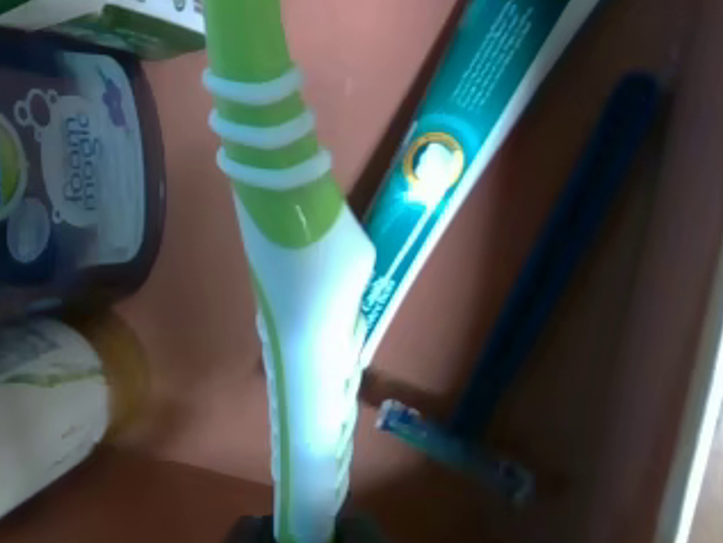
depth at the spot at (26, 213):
159 millimeters.
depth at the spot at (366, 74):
213 millimeters.
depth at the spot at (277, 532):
85 millimeters.
